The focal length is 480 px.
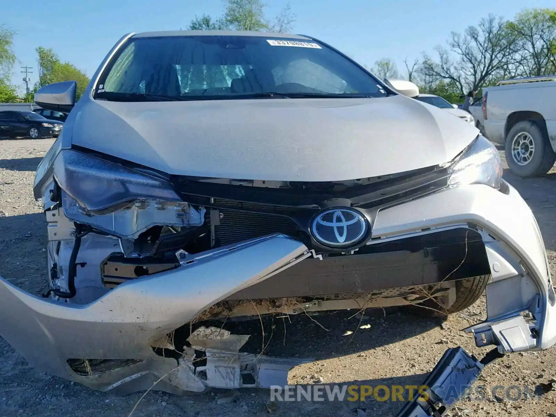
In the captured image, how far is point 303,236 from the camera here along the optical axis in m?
1.65

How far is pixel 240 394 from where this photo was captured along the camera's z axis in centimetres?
207

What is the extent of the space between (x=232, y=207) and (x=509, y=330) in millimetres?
1084

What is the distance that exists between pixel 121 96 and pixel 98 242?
0.95 m

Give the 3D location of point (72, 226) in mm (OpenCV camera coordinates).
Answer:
(-791, 69, 1864)

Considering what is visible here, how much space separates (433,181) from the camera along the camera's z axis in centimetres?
180

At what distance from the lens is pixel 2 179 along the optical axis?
782 cm

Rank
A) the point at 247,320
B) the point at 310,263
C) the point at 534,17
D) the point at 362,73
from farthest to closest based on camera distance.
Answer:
the point at 534,17 → the point at 362,73 → the point at 247,320 → the point at 310,263

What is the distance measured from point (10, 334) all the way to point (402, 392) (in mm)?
1562

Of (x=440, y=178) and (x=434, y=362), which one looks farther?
(x=434, y=362)

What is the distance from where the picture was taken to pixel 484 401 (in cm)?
198

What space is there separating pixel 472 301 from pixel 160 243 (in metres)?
1.56

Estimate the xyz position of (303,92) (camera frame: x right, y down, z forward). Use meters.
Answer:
(0.14, -0.65, 2.72)

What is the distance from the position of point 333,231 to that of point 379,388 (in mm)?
897

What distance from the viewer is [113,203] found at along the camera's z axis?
1669mm

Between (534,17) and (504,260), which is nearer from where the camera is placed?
(504,260)

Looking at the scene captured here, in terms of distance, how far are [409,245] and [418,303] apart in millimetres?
933

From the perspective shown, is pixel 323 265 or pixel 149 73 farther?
pixel 149 73

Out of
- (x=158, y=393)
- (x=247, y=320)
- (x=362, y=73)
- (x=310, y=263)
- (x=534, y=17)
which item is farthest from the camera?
(x=534, y=17)

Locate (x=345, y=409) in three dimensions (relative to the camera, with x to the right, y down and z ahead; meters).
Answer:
(0.28, 0.82, 1.98)

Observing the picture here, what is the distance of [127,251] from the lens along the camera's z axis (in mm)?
1708

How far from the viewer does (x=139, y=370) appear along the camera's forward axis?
183 cm

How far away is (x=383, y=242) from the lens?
5.59 feet
